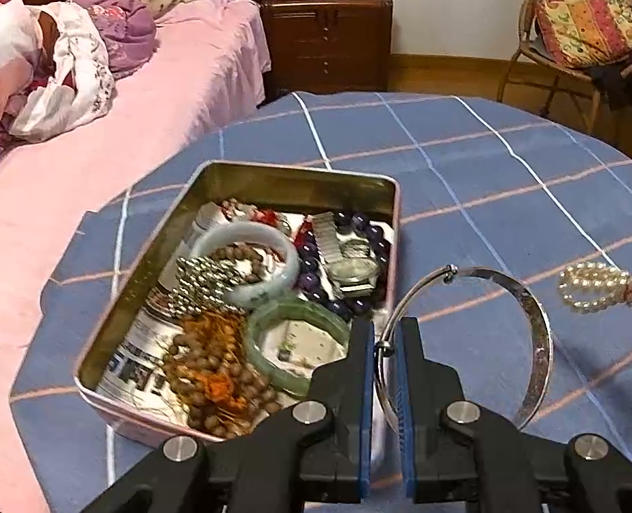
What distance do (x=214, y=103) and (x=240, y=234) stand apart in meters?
0.751

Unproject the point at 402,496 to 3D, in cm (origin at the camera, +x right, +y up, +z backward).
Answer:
(3.8, -11.9, -17.8)

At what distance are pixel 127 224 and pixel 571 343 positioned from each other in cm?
33.5

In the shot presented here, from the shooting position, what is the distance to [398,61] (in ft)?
6.421

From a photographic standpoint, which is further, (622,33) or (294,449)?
(622,33)

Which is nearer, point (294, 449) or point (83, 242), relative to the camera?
point (294, 449)

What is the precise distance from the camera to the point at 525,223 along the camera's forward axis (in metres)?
0.306

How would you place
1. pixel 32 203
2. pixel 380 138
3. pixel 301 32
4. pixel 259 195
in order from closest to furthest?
pixel 259 195
pixel 380 138
pixel 32 203
pixel 301 32

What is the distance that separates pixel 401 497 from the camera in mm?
178

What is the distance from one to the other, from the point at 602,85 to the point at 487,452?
4.477ft

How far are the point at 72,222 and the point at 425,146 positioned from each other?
0.508 m

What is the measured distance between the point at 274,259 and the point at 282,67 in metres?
1.529

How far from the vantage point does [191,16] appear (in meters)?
1.285

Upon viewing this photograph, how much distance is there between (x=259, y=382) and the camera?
20.8cm

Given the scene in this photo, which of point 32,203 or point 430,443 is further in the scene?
point 32,203

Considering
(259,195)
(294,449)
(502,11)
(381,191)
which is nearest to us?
(294,449)

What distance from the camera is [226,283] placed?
241mm

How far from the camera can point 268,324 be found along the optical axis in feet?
0.821

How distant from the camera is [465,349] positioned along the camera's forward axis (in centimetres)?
23.6

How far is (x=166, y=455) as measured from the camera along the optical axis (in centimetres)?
7.0

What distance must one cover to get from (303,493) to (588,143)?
456 mm

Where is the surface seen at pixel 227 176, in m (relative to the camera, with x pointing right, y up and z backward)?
(-0.068, 0.060, -0.311)

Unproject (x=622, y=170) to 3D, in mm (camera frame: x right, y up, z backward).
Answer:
(313, 85, -340)
